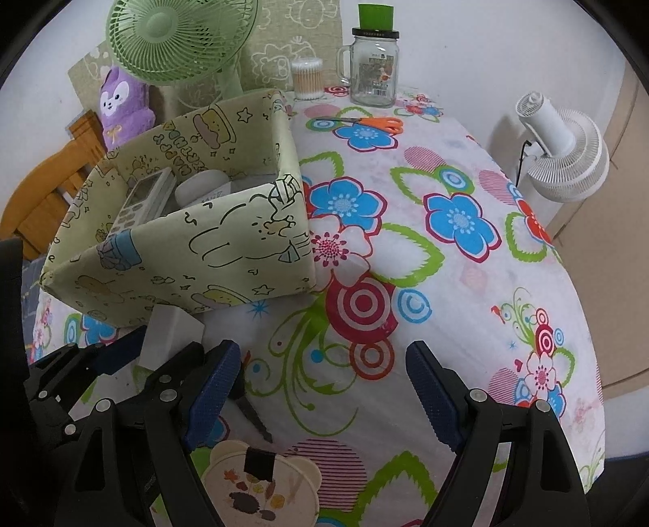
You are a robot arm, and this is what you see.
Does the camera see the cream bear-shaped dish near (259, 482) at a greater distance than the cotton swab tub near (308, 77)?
no
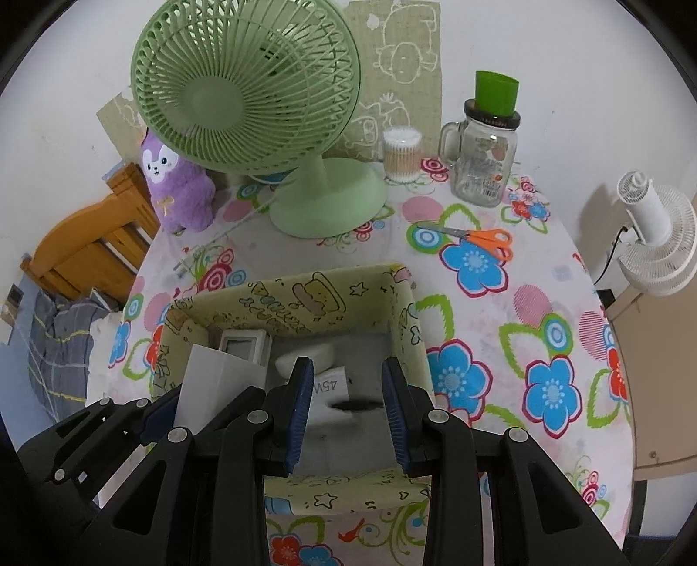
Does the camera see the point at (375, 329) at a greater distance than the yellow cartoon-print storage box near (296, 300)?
yes
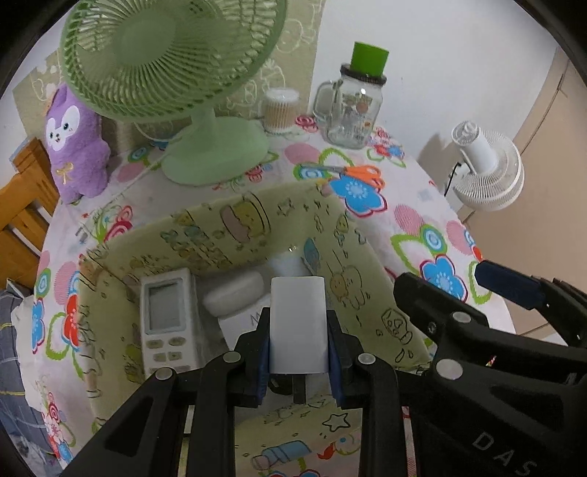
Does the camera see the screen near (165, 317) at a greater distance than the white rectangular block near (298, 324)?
yes
